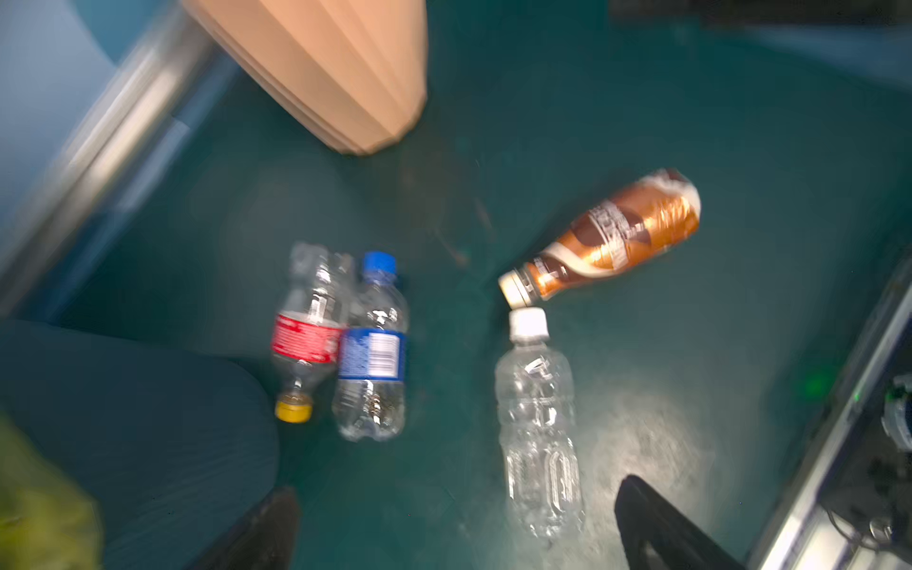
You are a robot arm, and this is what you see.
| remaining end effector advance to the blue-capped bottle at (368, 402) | 0.142 m |
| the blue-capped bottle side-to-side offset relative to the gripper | left: 0.063 m |
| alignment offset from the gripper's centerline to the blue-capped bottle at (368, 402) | left: 0.063 m, down: 0.088 m |
